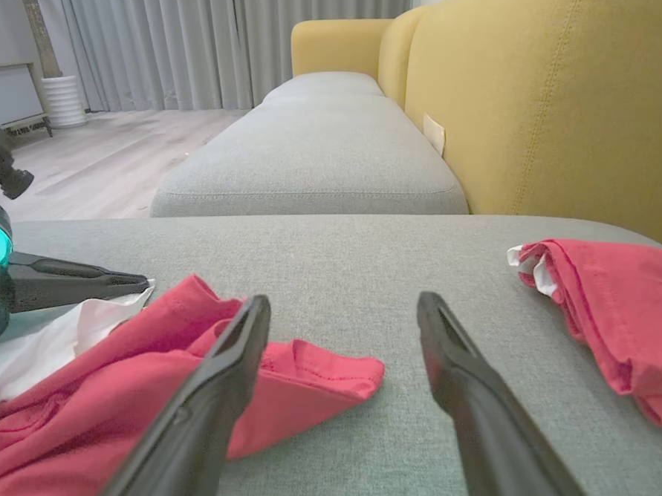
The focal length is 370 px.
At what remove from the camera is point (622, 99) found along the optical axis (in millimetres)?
452

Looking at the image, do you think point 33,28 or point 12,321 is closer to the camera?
point 12,321

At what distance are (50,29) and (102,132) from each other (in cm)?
134.2

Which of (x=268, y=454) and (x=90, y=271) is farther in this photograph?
(x=90, y=271)

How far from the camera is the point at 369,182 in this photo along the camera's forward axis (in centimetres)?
61.5

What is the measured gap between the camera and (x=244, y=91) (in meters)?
3.645

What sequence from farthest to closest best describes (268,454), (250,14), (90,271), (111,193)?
(250,14) → (111,193) → (90,271) → (268,454)

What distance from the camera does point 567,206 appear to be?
52.3 cm

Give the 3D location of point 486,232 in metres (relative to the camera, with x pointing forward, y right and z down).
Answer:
(0.378, 0.161, -0.016)

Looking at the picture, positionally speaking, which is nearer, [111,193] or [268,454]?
[268,454]

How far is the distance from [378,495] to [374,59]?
2857 millimetres

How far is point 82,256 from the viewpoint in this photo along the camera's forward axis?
325 mm

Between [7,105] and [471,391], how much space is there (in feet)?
10.573

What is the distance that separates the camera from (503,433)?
0.060 metres

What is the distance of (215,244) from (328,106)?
3.030 feet

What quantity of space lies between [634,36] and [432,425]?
20.52 inches

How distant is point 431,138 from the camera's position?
38.13 inches

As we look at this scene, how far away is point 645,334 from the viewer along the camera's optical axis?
182 millimetres

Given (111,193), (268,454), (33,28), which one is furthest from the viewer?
(33,28)

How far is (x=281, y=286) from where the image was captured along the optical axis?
0.897 feet

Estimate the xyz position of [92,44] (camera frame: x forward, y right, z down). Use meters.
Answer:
(3.492, -2.214, -1.886)

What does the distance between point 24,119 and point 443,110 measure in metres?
2.876

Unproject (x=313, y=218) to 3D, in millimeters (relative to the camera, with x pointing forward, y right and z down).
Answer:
(423, -21, -33)
